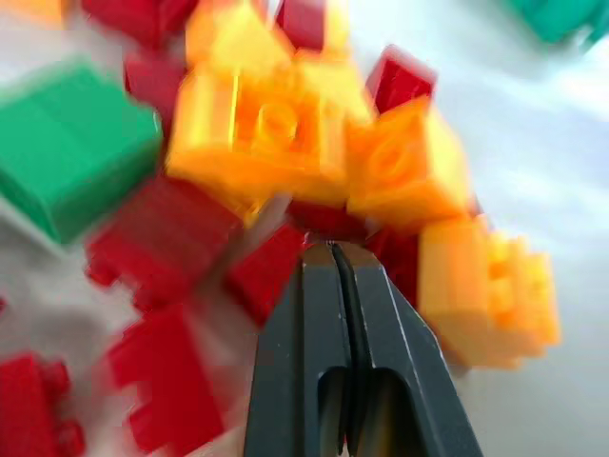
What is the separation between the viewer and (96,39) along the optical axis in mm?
150

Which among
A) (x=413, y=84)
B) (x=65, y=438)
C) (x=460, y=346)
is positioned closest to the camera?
(x=65, y=438)

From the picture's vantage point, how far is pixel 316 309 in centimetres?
6.5

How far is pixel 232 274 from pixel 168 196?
0.030m

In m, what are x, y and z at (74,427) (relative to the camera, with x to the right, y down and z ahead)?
(-0.057, 0.049, 0.092)

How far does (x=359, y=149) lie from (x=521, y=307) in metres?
0.071

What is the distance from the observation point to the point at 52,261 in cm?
11.1

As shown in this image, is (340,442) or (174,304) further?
(174,304)

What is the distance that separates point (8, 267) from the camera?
0.349 feet

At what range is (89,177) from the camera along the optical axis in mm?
98

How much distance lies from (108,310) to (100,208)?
0.031 meters

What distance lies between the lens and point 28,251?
109mm

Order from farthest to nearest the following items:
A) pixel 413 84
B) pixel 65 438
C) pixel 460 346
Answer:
pixel 413 84
pixel 460 346
pixel 65 438

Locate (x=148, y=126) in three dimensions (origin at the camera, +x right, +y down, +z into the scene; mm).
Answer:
(-45, -30, 108)

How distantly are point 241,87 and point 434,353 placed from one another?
0.310ft

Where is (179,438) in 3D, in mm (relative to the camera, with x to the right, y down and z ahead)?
(-30, 50, 88)

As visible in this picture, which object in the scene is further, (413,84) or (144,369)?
(413,84)

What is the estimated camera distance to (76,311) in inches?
4.20

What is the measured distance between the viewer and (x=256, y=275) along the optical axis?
11.4 cm

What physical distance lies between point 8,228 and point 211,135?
67mm

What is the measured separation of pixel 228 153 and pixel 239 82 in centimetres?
2.6

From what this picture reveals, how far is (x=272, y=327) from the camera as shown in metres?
0.064
